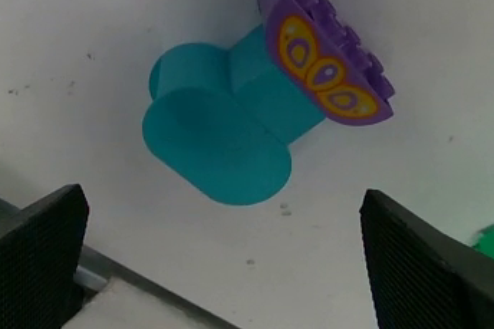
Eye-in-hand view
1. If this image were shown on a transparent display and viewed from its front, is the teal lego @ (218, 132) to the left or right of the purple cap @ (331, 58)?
left
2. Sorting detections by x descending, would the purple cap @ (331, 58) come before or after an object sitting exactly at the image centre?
before
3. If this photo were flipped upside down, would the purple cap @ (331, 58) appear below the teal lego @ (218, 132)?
yes
